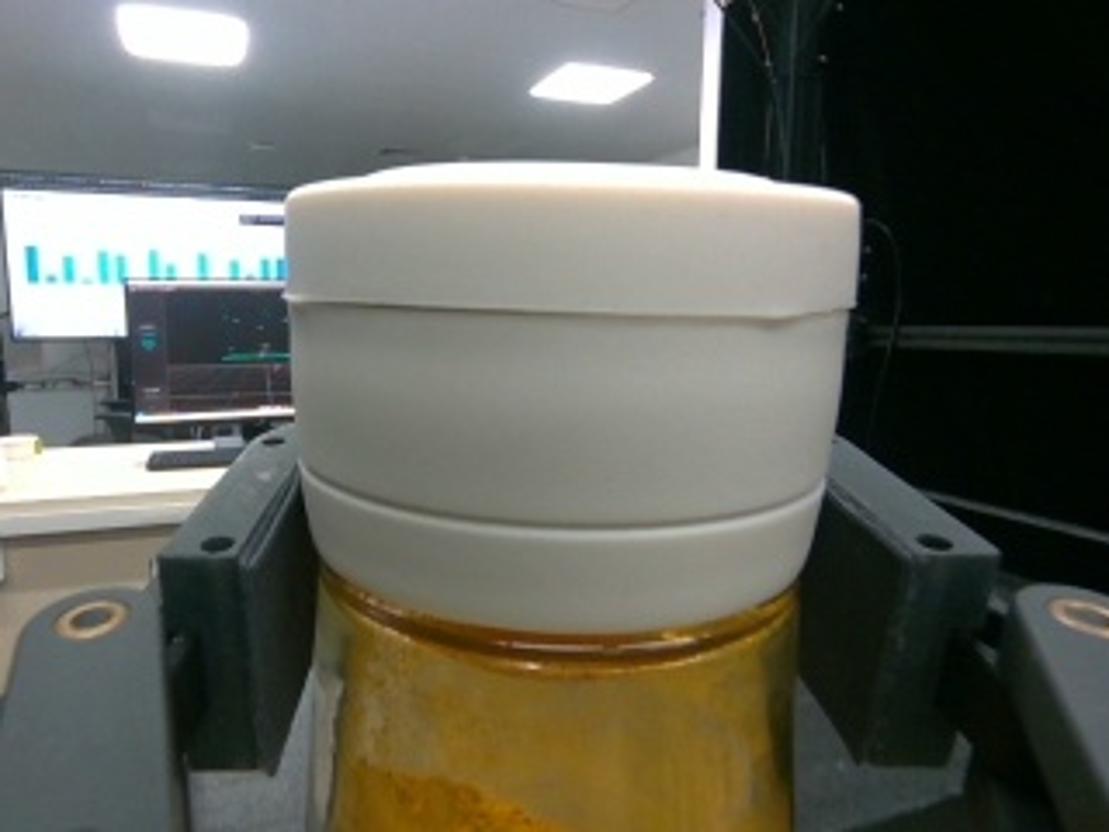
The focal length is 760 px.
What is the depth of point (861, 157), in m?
1.14
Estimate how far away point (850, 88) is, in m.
1.14
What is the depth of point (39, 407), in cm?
379.4
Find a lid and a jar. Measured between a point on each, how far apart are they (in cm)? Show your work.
Lid: pixel (407, 234), depth ≈ 5.8 cm
Jar: pixel (566, 320), depth ≈ 5.7 cm
Gap in the image plane ≈ 1.4 cm
Depth gap = 5.8 − 5.7 = 0.1 cm
Straight-line distance = √(gap in the image plane² + depth gap²) = √(1.4² + 0.1²) = 1.4 cm
